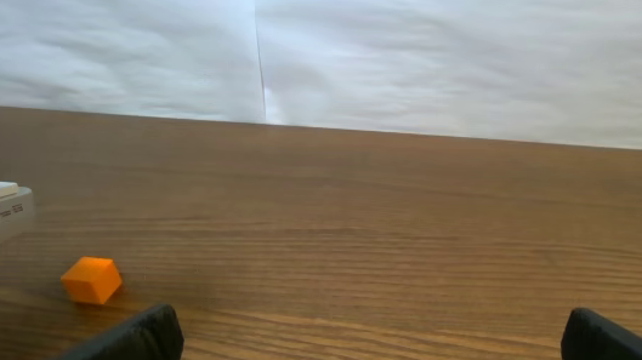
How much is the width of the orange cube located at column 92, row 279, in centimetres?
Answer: 4.5
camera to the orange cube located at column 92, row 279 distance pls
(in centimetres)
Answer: 31.0
